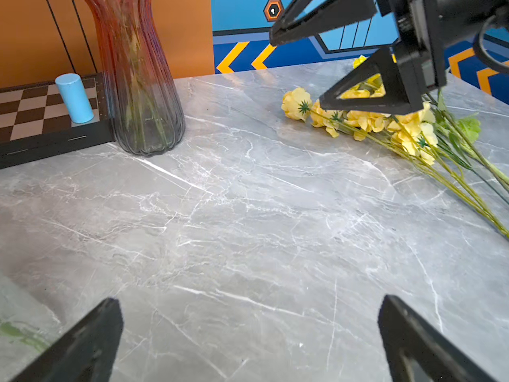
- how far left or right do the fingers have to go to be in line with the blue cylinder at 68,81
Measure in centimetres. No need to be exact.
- Left by 24 cm
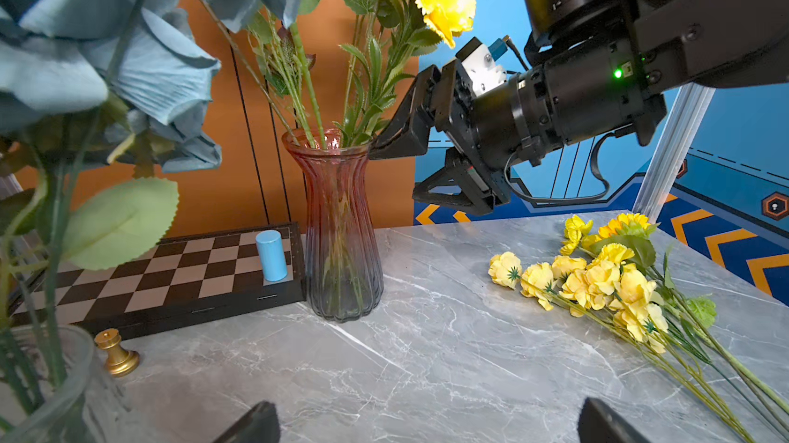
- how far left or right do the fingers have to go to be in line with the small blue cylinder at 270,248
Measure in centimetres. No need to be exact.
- Left by 20 cm
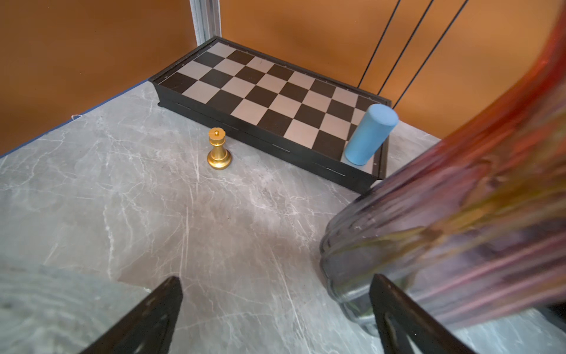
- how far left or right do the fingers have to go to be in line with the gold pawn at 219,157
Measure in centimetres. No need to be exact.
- Left by 7 cm
